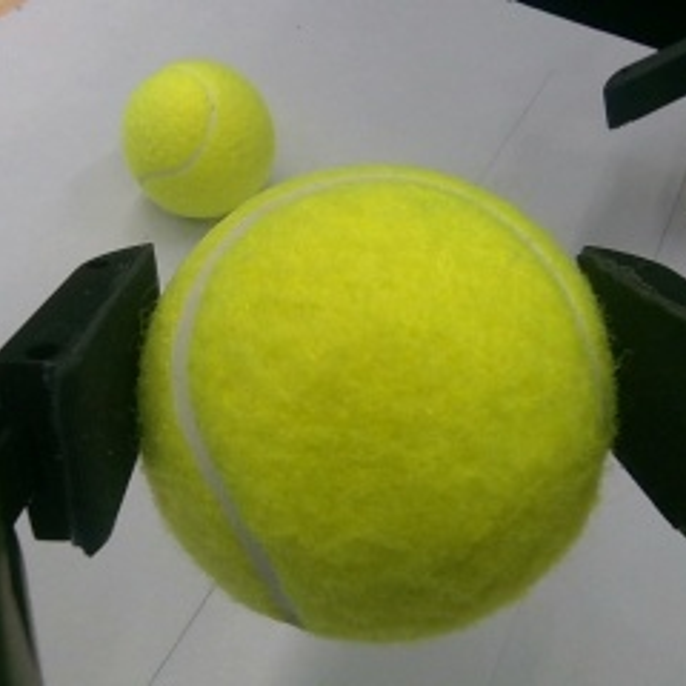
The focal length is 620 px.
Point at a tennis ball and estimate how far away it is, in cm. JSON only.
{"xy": [378, 398], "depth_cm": 7.8}
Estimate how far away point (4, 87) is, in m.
0.336
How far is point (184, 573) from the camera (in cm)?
20.8
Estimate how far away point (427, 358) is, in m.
0.078
